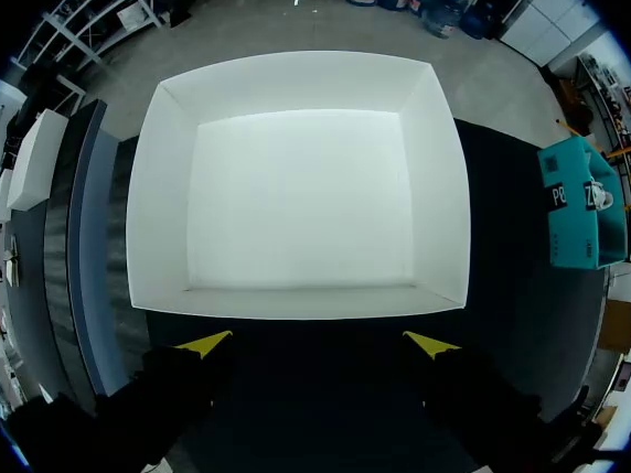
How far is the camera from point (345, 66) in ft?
0.82

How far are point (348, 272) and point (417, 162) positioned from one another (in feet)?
0.65

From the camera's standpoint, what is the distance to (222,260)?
0.35 metres

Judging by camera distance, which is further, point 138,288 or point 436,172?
point 436,172

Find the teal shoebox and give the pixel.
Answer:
(574, 215)

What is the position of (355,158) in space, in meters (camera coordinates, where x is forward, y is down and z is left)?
(0.352, -0.125, -0.063)

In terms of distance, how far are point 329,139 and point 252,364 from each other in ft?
1.28

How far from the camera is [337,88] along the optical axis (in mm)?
301

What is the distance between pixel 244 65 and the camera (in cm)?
23.5

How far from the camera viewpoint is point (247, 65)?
9.29 inches

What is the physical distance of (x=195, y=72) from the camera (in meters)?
0.23

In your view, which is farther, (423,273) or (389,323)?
(389,323)

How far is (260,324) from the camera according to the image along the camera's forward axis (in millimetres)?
343

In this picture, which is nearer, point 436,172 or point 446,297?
point 446,297

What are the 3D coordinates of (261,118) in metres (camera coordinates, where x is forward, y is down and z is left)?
(0.356, -0.203, 0.092)

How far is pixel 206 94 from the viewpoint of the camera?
0.916ft

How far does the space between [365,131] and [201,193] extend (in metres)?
0.29

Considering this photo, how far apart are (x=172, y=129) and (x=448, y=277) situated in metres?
0.43
